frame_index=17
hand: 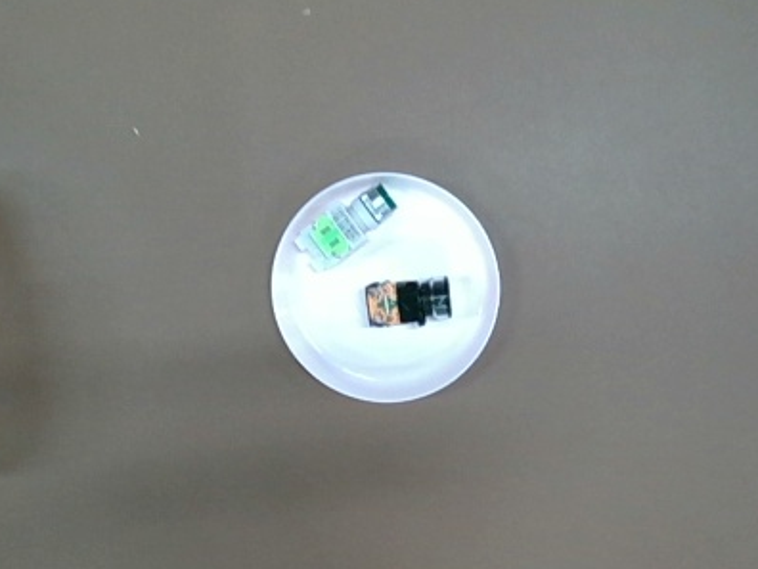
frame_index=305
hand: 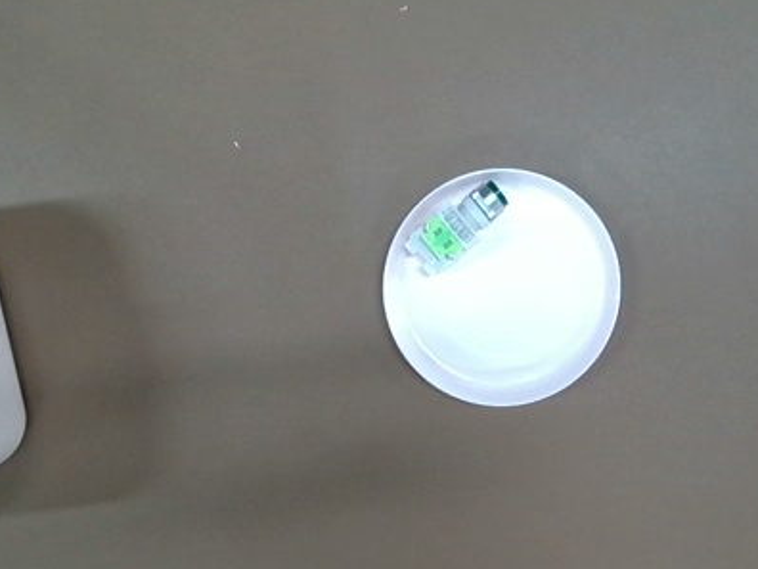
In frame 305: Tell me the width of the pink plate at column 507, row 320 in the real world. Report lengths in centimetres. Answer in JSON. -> {"result_cm": 18.6}
